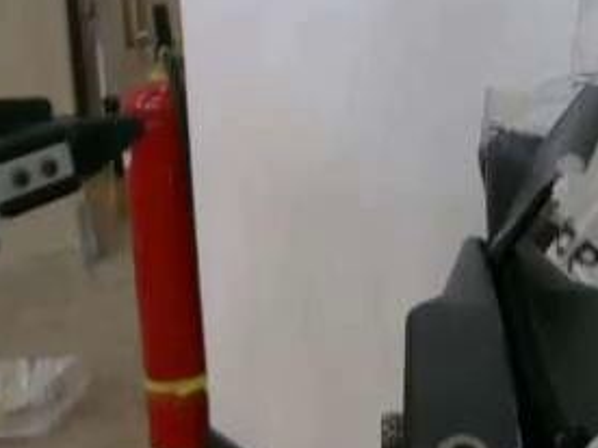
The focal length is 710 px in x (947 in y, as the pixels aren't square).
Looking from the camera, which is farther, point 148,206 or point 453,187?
point 148,206

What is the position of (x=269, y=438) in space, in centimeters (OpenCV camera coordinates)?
(-3.6, 21.4, 94.7)

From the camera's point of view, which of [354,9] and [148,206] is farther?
[148,206]

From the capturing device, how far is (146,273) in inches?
43.53

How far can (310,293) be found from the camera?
2.738ft

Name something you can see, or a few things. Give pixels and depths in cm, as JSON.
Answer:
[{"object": "red fire extinguisher", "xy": [176, 267], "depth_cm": 108.4}]

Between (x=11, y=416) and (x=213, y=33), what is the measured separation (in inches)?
25.09

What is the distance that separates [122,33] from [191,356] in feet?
8.948

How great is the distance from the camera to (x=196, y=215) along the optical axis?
3.385 feet

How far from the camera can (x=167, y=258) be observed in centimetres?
108.3

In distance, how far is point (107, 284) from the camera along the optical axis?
6.334 feet

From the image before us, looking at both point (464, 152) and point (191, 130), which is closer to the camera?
point (464, 152)

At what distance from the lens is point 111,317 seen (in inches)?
68.09

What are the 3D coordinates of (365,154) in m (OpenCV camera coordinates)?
(0.071, -0.054, 0.734)

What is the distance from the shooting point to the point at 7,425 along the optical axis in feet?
4.053

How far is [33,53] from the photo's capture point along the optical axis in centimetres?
210.7

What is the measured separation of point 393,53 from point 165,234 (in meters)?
0.502

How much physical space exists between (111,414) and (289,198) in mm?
589
